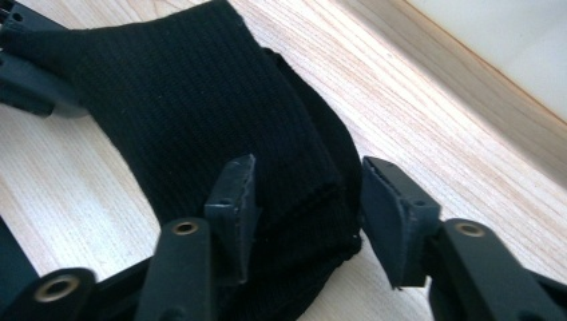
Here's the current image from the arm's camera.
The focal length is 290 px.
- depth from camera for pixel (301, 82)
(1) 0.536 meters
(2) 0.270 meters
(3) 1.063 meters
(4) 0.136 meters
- 4
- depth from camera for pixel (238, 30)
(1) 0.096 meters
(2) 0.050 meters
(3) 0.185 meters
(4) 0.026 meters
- 1
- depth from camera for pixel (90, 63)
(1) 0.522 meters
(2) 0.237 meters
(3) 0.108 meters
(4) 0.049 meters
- 3
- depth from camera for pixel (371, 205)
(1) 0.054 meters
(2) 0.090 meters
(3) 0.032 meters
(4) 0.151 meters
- 2
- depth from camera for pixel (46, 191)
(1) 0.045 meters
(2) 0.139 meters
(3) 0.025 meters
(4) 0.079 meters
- 2
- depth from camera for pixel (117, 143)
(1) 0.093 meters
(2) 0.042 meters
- 1
